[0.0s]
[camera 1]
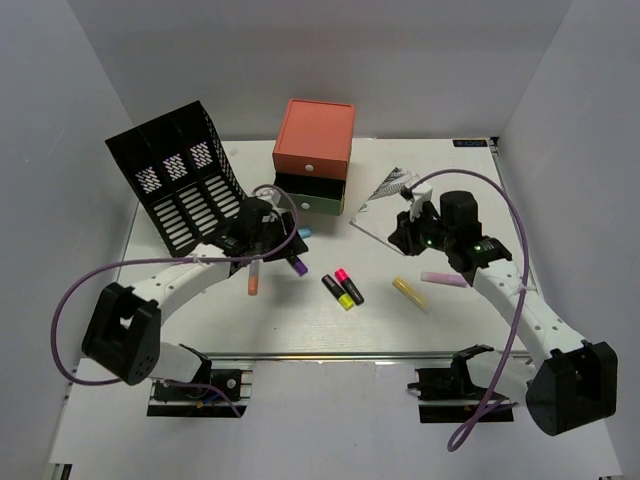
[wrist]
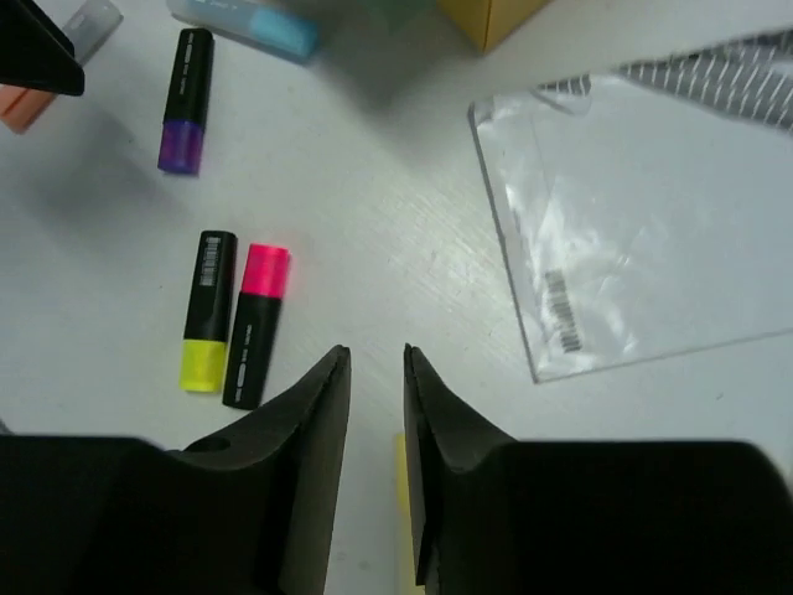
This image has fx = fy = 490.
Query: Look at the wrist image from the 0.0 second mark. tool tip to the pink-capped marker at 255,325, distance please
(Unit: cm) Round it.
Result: approx. 18 cm
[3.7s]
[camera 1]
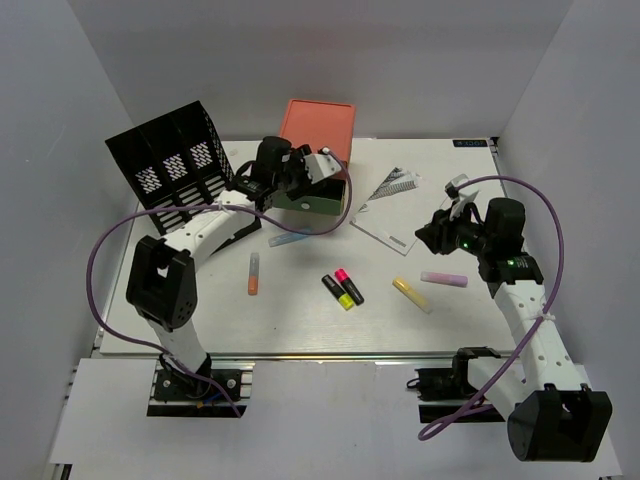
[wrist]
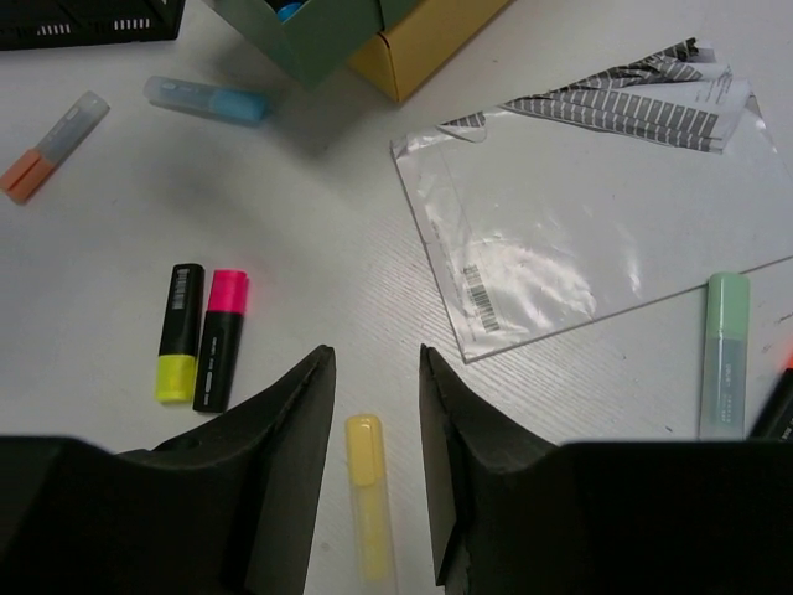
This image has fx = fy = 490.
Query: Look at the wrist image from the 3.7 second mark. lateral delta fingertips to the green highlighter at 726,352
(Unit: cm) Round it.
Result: right 21 cm
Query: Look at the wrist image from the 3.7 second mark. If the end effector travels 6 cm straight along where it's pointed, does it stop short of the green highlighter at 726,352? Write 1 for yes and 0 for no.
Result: 1
